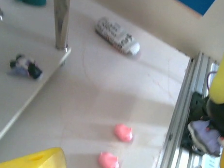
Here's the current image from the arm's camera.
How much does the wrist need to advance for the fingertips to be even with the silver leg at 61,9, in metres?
About 0.322 metres along the axis.
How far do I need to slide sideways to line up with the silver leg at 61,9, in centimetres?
Just about 15.5 centimetres to the left.
